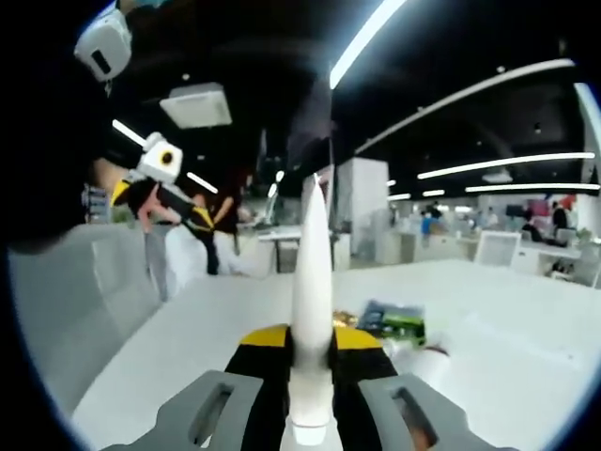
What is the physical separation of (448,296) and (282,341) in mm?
482

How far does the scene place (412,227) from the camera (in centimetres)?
301.8

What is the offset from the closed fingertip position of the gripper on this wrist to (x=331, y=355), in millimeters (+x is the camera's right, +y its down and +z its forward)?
(-2, 8, -35)

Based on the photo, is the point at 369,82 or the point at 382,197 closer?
the point at 369,82

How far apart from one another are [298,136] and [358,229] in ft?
12.248

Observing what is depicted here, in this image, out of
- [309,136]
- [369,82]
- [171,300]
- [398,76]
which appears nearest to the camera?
[171,300]

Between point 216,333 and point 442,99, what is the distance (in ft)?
10.912

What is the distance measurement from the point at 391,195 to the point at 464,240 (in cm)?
315.2

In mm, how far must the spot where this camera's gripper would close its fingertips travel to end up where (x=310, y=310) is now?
39

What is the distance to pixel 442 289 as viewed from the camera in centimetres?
45.1

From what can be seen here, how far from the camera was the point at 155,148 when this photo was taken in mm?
228

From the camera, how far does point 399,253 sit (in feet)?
11.787

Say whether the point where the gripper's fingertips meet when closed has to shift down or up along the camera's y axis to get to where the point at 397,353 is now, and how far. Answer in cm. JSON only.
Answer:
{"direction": "down", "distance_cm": 9.0}

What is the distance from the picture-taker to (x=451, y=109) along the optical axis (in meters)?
2.199

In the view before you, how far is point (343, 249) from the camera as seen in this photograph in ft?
7.181

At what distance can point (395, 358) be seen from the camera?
0.199 m

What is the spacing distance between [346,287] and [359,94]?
305.6cm

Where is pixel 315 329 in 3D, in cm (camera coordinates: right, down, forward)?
(0.1, 4.7, 9.2)

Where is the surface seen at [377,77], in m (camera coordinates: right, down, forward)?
(0.887, -2.168, 1.987)

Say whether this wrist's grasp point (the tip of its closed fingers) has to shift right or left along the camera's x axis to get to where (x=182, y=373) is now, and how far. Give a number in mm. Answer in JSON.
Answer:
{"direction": "left", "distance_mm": 165}

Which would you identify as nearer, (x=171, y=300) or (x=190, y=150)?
(x=171, y=300)

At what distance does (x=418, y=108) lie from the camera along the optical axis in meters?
2.406

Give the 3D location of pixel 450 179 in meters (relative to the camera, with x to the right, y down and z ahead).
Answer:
(3.494, -1.422, 4.075)

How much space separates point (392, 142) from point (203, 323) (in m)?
4.629

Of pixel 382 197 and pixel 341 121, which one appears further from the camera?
pixel 382 197

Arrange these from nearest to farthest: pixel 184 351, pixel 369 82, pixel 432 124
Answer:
pixel 184 351 → pixel 369 82 → pixel 432 124

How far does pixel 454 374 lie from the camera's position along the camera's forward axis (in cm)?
15.0
